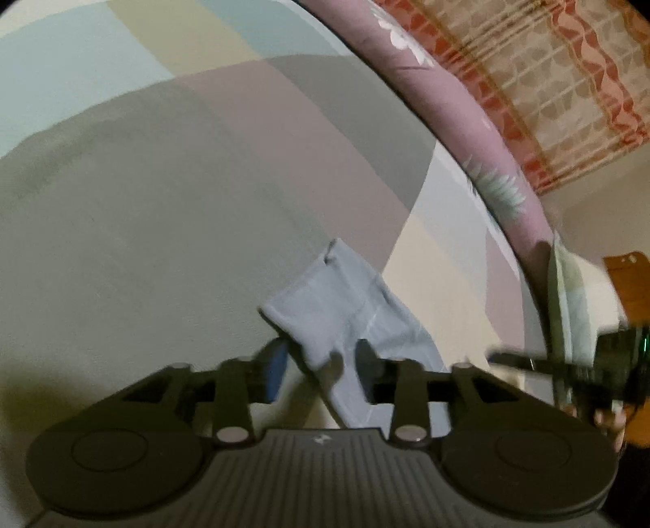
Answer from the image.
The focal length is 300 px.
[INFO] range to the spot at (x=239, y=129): 18.9 centimetres.
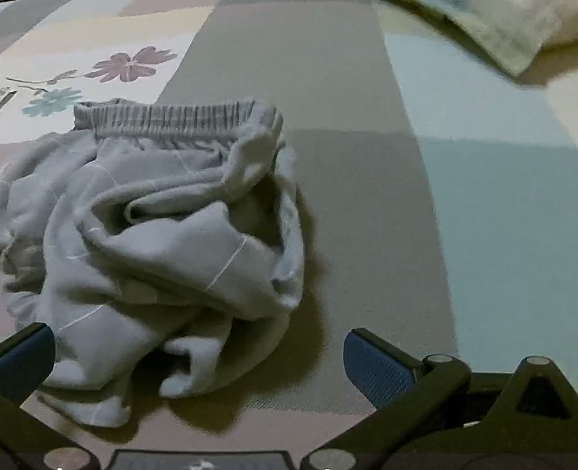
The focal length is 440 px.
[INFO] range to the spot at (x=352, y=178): 32.4 centimetres.
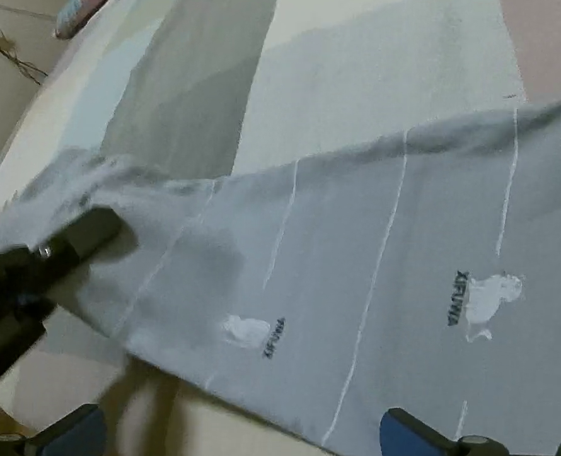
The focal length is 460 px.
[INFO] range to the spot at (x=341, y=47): 27.8 centimetres.
